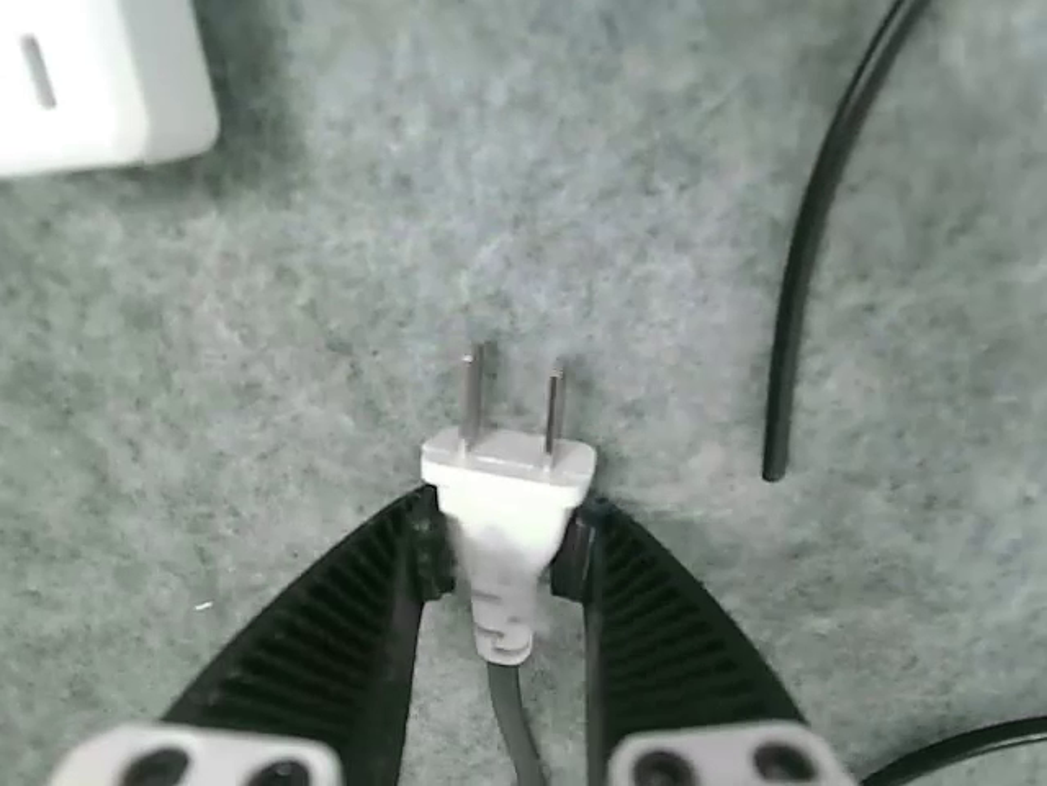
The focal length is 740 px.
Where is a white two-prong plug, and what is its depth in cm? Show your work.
Position in the image: (511, 487)
Edges: (422, 477), (566, 528)
Apparent span = sqrt((566 - 422)**2 + (528 - 477)**2) = 153 px
Real span ~ 2.4 cm
Distance = focal length * real span / apparent span = 740 * 2.4 / 153 = 11.6 cm
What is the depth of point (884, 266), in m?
0.10
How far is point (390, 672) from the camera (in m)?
0.09
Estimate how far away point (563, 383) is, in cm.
11.3
